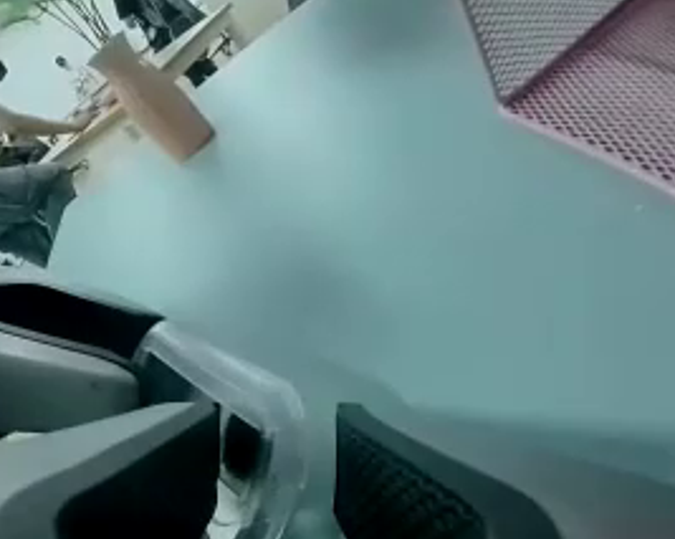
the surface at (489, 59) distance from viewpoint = 0.156 m
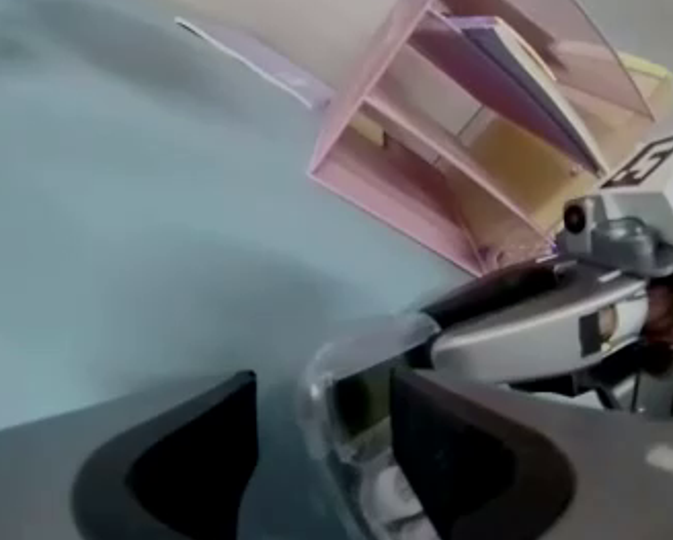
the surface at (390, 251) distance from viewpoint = 0.257 m
